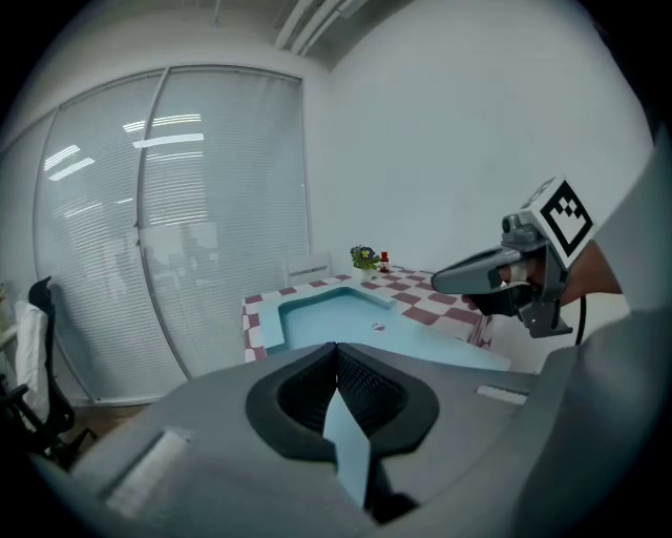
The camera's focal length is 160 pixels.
* **the surface at (306, 226) observed depth:** 1.120 m
* **the surface at (217, 339) depth:** 0.858 m
* **distance the surface at (306, 226) to the surface at (407, 245):** 0.707 m
* **the surface at (391, 306) camera range:** 0.399 m
* **Distance (the surface at (217, 339), the surface at (391, 306)):** 1.105 m
* **the surface at (412, 149) distance from viewpoint:** 0.649 m
